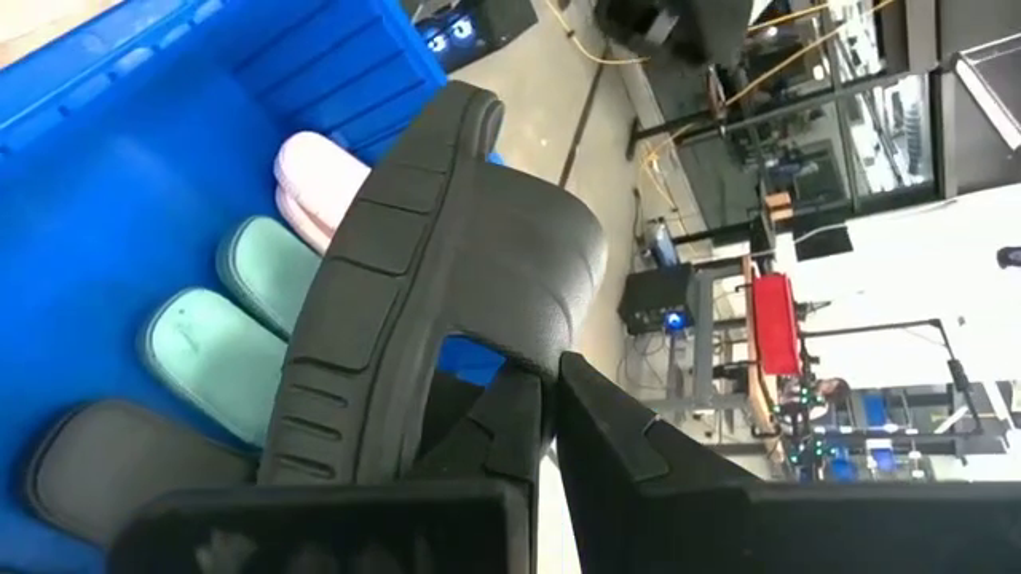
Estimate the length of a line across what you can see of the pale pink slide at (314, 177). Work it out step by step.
True size: about 8.9 cm
Edges: (290, 222), (334, 144)
Apparent size = sqrt((334 - 290)^2 + (222 - 144)^2) = 90 px
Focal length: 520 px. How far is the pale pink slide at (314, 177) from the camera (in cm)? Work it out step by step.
Distance from the camera = focal length * true size / apparent size = 520 * 8.9 / 90 = 51.4 cm
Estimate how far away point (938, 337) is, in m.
3.54
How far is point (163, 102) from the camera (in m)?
0.43
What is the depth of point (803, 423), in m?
3.24
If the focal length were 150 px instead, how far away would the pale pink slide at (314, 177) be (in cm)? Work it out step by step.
Distance from the camera = focal length * true size / apparent size = 150 * 8.9 / 90 = 14.8 cm
